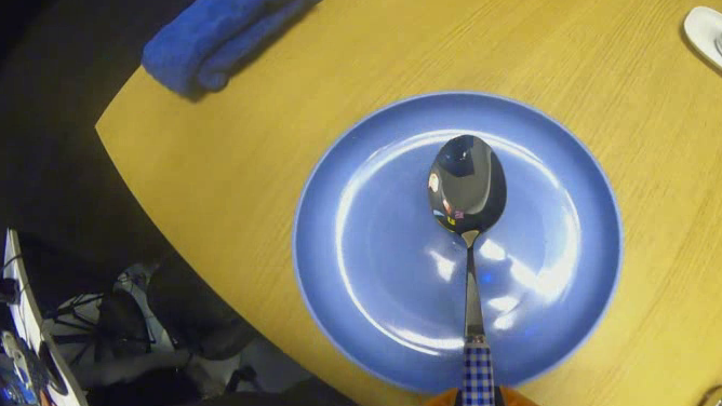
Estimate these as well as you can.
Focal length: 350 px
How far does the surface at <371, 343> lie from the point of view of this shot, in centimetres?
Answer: 21.0 centimetres.
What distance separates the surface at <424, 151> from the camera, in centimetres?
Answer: 23.9 centimetres.
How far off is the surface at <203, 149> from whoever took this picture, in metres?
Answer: 0.329 metres.
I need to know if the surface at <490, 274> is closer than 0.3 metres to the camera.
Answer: Yes.
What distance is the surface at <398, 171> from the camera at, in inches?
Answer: 9.5 inches.
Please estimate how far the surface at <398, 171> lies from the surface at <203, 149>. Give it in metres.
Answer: 0.210 metres.
